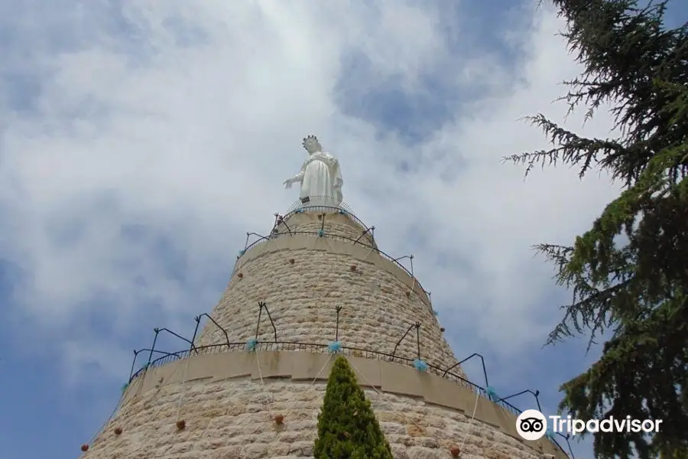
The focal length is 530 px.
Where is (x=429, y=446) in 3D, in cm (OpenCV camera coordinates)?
(122, 310, 757)

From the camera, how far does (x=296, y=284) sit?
42.8 ft

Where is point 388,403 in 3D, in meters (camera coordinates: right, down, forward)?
(0.70, 2.73, 8.30)

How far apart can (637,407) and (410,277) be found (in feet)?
30.2

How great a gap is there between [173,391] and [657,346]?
7.20 metres

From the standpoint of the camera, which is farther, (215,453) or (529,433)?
(529,433)

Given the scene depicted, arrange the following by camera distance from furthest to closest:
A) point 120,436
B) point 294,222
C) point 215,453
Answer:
point 294,222
point 120,436
point 215,453

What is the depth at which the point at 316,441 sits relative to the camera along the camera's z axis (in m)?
6.34

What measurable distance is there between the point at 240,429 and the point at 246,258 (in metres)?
8.28

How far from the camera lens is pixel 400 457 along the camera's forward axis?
23.6 ft

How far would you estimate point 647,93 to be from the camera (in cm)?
756

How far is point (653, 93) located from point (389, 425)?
238 inches

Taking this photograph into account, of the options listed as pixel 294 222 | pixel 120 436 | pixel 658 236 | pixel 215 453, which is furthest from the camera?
pixel 294 222

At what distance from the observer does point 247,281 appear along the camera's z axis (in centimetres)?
1423

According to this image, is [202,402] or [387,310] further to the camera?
[387,310]

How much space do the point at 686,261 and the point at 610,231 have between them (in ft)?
3.40

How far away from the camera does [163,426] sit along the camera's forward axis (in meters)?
8.20

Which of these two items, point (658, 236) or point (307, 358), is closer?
point (658, 236)

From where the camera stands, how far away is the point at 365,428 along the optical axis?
6250 millimetres

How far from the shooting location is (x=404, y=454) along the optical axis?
7262 millimetres

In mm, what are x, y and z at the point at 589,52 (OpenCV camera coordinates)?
(3750, -2700, 8078)

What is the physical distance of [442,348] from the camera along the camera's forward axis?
13180 mm

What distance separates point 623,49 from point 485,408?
6037 millimetres
